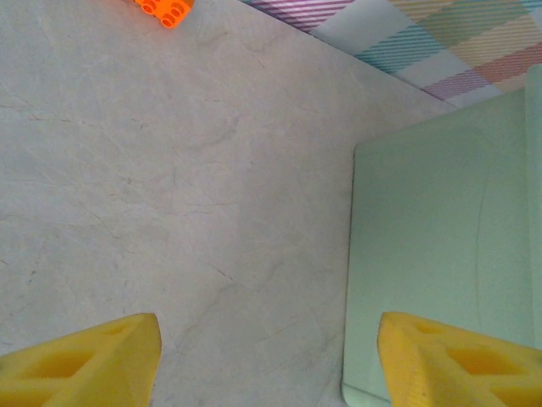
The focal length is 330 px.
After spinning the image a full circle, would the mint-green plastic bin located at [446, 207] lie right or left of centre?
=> right
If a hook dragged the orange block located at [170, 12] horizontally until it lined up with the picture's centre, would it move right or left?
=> right
